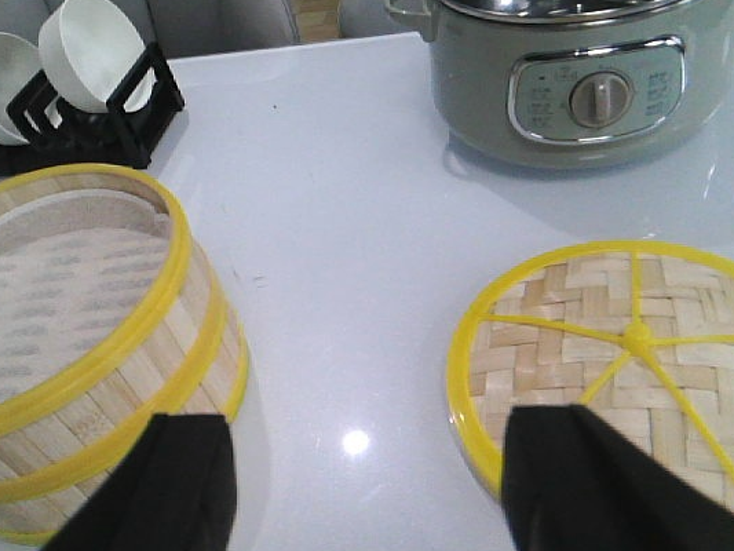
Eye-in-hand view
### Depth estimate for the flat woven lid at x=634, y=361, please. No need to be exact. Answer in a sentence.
The camera sees the flat woven lid at x=634, y=361 at a depth of 39 centimetres.

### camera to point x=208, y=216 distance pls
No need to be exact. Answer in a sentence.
The distance between the camera and point x=208, y=216 comes out to 61 centimetres.

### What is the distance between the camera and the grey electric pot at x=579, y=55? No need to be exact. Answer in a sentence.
Seen from the camera, the grey electric pot at x=579, y=55 lies at a depth of 47 centimetres.

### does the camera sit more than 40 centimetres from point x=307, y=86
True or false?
True.

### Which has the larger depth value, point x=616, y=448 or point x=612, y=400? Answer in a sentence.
Seen from the camera, of point x=616, y=448 and point x=612, y=400 the further one is point x=612, y=400.

